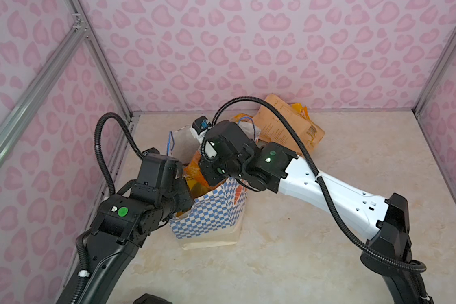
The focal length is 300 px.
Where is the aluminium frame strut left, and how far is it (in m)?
(58, 60), 0.805 m
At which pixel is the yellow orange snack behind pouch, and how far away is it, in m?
(297, 106), 1.184 m
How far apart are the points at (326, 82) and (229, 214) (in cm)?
65.1
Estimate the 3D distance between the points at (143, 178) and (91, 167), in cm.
62.0
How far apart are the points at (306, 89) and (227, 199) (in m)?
0.618
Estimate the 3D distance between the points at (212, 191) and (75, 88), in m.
0.582
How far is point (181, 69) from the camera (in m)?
1.108
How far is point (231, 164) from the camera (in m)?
0.614
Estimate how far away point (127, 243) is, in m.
0.449
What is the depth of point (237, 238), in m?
0.896
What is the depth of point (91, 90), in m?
1.024
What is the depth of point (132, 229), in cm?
45.2
